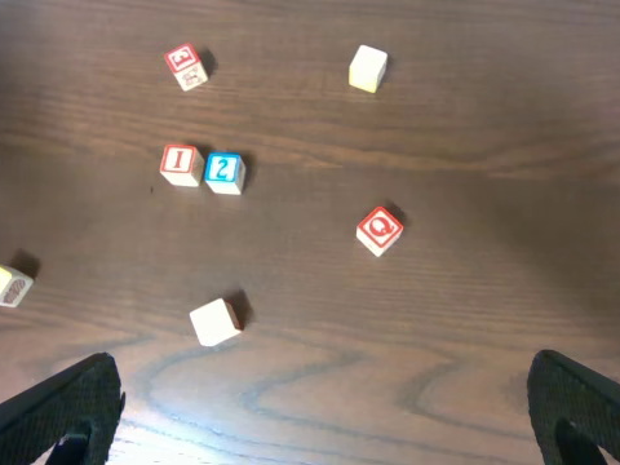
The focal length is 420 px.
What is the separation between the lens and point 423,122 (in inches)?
17.00

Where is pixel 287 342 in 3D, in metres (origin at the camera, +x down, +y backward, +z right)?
(0.100, -0.379, -0.020)

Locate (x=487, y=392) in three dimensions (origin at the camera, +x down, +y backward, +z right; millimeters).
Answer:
(137, -354, 152)

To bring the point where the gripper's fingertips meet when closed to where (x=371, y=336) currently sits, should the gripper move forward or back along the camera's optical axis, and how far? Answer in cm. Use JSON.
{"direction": "forward", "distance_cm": 28.0}

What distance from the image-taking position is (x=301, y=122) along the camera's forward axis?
442 mm

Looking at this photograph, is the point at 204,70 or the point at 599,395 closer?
the point at 599,395

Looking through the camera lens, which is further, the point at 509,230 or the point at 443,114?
the point at 443,114

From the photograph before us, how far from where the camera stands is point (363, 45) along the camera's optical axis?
424mm

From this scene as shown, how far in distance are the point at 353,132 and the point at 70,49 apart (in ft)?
1.147

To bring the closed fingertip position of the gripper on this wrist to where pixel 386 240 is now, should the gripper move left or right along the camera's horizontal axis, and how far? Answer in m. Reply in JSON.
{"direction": "right", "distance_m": 0.066}

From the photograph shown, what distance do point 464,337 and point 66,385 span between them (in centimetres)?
34.9

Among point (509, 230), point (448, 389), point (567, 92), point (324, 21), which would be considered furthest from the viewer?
point (324, 21)

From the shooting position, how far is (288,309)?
1.271 ft

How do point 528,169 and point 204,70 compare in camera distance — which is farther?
point 204,70

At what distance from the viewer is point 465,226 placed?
0.397 m

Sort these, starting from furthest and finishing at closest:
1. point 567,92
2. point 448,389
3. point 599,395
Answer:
point 567,92 → point 448,389 → point 599,395

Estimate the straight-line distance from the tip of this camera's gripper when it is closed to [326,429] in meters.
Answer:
0.293

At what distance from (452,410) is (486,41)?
38.2 centimetres

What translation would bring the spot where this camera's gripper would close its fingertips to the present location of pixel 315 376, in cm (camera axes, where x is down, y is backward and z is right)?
(9.2, -27.4, 0.4)

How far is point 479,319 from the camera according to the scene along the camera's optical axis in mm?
372

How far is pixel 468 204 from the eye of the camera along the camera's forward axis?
0.403 metres

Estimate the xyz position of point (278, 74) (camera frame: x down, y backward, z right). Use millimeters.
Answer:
(-174, -461, -35)

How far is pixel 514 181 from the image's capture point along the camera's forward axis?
1.332 ft

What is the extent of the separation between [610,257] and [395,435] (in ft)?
0.833

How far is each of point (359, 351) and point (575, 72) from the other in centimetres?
36.9

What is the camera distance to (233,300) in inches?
15.50

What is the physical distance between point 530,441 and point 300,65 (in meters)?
0.424
